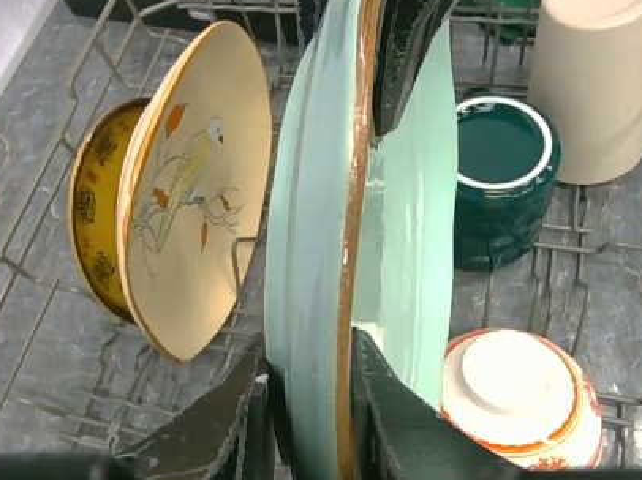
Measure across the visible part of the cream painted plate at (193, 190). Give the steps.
True size ~ 18.3 cm
Opposite edges: (166, 352), (221, 21)
Size in pixels = sqrt((221 - 166)**2 + (352 - 21)**2) = 336 px
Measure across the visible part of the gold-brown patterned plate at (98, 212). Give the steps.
True size ~ 11.4 cm
Opposite edges: (97, 298), (111, 109)
Size in pixels = sqrt((111 - 97)**2 + (298 - 109)**2) = 190 px
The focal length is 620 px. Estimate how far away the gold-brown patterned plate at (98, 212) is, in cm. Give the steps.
Distance = focal length * true size / size in pixels = 620 * 11.4 / 190 = 37.2 cm
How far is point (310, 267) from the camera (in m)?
0.109
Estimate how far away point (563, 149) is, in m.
0.415
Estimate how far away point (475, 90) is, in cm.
48.6
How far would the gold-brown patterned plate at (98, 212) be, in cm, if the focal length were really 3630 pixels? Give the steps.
Distance = focal length * true size / size in pixels = 3630 * 11.4 / 190 = 217.8 cm
